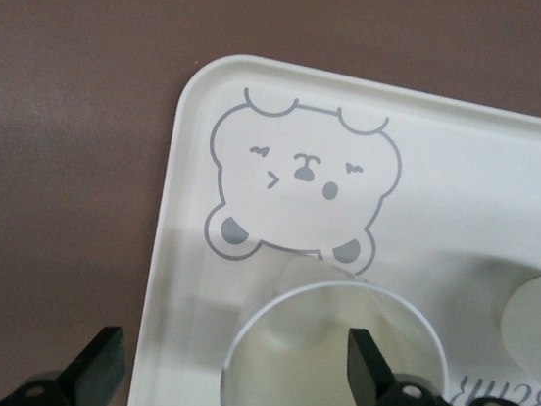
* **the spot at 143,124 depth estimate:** 7.8 inches.
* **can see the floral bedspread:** NO.
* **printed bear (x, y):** 301,186
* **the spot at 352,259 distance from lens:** 8.3 inches.
